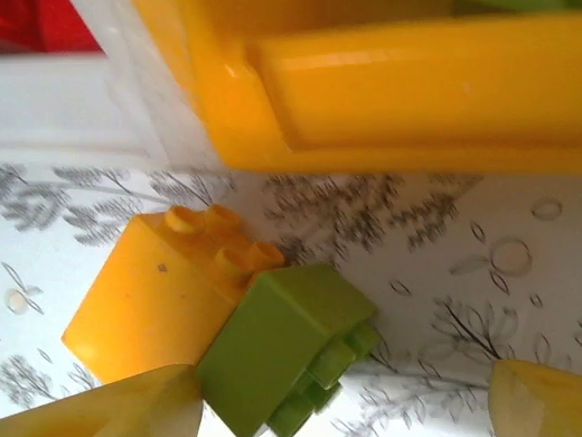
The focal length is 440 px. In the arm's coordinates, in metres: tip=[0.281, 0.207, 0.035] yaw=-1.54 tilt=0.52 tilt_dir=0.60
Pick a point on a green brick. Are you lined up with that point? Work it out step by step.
Green brick: at (287, 351)
Spot straight below the gripper: (345, 382)
Error right in the picture ≈ -0.010 m
Error up in the picture ≈ 0.009 m
Picture right, in the arm's axes = (cos(yaw), sin(yaw)) = (cos(-1.54), sin(-1.54)) = (0.031, -1.000)
Picture up, in the arm's axes = (-sin(yaw), cos(yaw)) = (1.000, 0.031)
Move = error right · picture right + error up · picture up = -0.010 · (0.031, -1.000) + 0.009 · (1.000, 0.031) = (0.009, 0.010) m
Target = tip + move = (0.281, 0.207) + (0.009, 0.010) = (0.290, 0.217) m
Length of the move = √(0.009² + 0.010²) = 0.013 m
Lined up (within 0.02 m)? 0.013 < 0.02, so yes
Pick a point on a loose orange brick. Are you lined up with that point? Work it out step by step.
Loose orange brick: at (147, 300)
Spot straight below the gripper: (345, 382)
Error right in the picture ≈ -0.042 m
Error up in the picture ≈ 0.018 m
Picture right, in the arm's axes = (cos(yaw), sin(yaw)) = (cos(-1.54), sin(-1.54)) = (0.031, -1.000)
Picture up, in the arm's axes = (-sin(yaw), cos(yaw)) = (1.000, 0.031)
Move = error right · picture right + error up · picture up = -0.042 · (0.031, -1.000) + 0.018 · (1.000, 0.031) = (0.017, 0.043) m
Target = tip + move = (0.281, 0.207) + (0.017, 0.043) = (0.298, 0.250) m
Length of the move = √(0.017² + 0.043²) = 0.046 m
Lined up (within 0.02 m)? 0.046 ≥ 0.02, so no
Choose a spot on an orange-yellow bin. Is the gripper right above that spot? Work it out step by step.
Orange-yellow bin: at (426, 93)
Spot straight below the gripper: (345, 382)
Error right in the picture ≈ 0.020 m
Error up in the picture ≈ 0.053 m
Picture right, in the arm's axes = (cos(yaw), sin(yaw)) = (cos(-1.54), sin(-1.54)) = (0.031, -1.000)
Picture up, in the arm's axes = (-sin(yaw), cos(yaw)) = (1.000, 0.031)
Move = error right · picture right + error up · picture up = 0.020 · (0.031, -1.000) + 0.053 · (1.000, 0.031) = (0.054, -0.018) m
Target = tip + move = (0.281, 0.207) + (0.054, -0.018) = (0.335, 0.189) m
Length of the move = √(0.054² + (-0.018)²) = 0.057 m
Lined up (within 0.02 m)? 0.057 ≥ 0.02, so no
